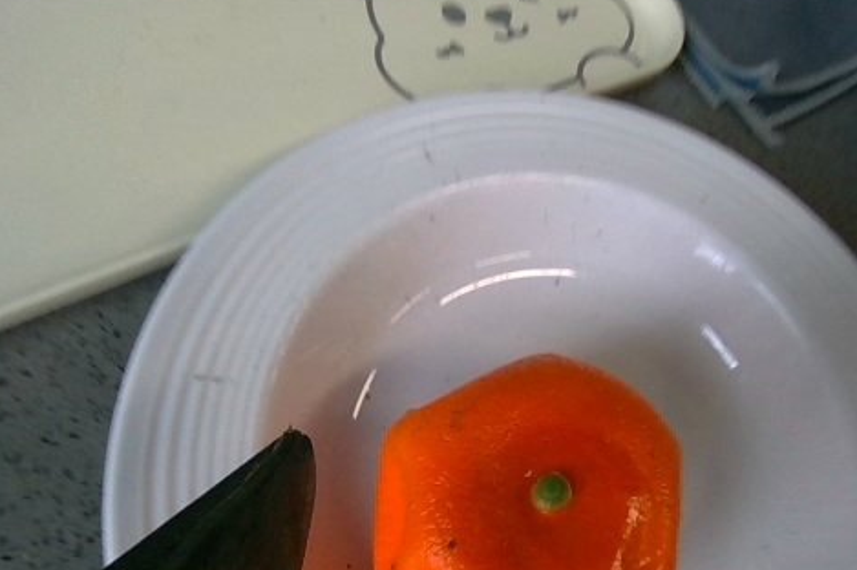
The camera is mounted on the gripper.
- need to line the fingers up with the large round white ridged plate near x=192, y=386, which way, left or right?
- Left
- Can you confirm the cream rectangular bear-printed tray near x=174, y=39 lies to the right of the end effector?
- No
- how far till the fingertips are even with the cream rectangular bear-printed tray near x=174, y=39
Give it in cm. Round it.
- 17 centimeters
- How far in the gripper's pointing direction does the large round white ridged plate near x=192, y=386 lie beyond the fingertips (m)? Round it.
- 0.05 meters
